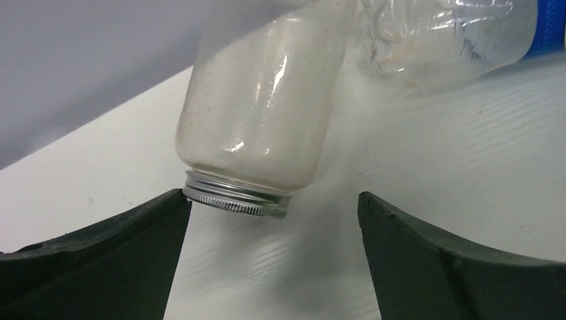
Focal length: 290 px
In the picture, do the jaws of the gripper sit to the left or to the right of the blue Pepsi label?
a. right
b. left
b
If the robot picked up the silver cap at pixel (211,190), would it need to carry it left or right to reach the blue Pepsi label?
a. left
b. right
b
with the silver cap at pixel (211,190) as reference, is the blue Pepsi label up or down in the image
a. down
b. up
b
